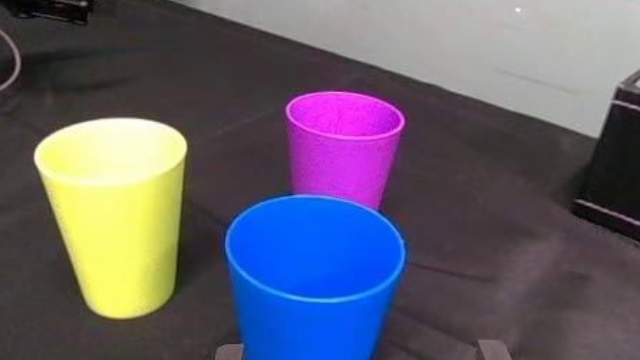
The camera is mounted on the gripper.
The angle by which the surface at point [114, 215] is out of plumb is 7 degrees.
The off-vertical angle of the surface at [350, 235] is 11 degrees.
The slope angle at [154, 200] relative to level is 82 degrees.
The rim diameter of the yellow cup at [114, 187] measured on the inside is 59 mm.
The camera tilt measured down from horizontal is 29 degrees.
